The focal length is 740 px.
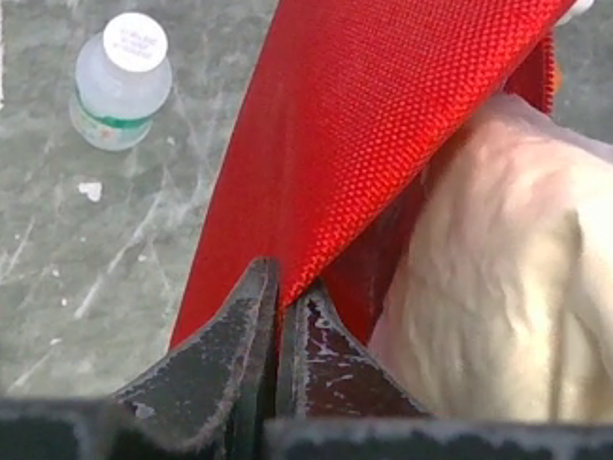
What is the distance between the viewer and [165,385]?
0.088 m

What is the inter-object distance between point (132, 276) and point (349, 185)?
308 mm

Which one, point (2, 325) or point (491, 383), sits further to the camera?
point (2, 325)

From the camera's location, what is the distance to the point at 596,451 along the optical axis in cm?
3.5

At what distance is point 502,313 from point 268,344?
3.3cm

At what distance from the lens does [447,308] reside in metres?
0.117

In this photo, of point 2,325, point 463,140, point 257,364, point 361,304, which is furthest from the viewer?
point 2,325

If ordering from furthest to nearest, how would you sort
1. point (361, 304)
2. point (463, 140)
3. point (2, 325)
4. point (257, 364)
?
point (2, 325)
point (361, 304)
point (463, 140)
point (257, 364)

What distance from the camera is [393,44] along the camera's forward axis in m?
0.131

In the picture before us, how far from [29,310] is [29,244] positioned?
0.114ft

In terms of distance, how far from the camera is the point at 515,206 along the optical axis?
0.102m

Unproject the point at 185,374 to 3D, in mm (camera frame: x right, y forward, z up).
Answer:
(-15, 92, -18)

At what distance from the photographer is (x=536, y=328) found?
0.102 meters

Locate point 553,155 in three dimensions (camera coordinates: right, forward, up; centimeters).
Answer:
(3.4, 10.2, 1.0)

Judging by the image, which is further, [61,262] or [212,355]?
[61,262]

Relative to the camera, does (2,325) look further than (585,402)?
Yes

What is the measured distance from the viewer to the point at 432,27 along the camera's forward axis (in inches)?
4.99

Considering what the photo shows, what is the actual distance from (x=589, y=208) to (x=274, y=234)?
68 millimetres

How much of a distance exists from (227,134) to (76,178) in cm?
9.0

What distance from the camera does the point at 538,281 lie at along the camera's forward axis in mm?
100

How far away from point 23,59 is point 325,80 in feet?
1.038

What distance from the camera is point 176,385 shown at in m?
0.088

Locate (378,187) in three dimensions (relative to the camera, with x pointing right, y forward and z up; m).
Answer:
(0.012, 0.119, 0.007)
